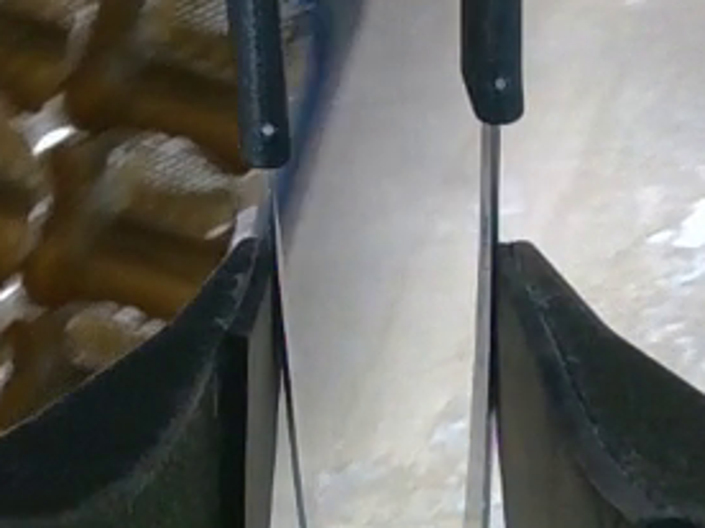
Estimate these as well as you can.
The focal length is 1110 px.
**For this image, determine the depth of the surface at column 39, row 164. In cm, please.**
26.8 cm

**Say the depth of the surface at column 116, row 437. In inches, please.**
3.3 in

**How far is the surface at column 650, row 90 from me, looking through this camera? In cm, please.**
25.6 cm

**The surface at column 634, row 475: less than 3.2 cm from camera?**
No

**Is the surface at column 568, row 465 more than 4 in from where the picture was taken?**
No

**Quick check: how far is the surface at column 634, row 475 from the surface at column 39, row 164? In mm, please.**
220 mm

